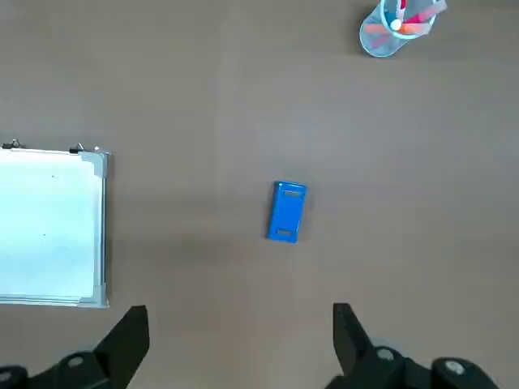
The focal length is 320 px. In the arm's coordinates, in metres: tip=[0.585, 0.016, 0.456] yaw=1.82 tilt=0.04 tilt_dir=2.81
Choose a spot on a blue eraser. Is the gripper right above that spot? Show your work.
Blue eraser: pixel (289, 194)
Going straight down, the gripper lands at: (251, 206)
Offset right in the picture ≈ 0.068 m
Offset up in the picture ≈ 0.025 m
Picture right, in the arm's axes = (cos(yaw), sin(yaw)) = (cos(1.82), sin(1.82)) = (-0.247, 0.969)
Picture up, in the arm's axes = (-sin(yaw), cos(yaw)) = (-0.969, -0.247)
Move = offset right × picture right + offset up × picture up = 0.068 × (-0.247, 0.969) + 0.025 × (-0.969, -0.247) = (-0.041, 0.060) m
New position = tip + move = (0.585, 0.016) + (-0.041, 0.060) = (0.544, 0.076) m
Length of the move = √((-0.041)² + 0.060²) = 0.073 m
Lined up (within 0.02 m)? 0.073 ≥ 0.02, so no
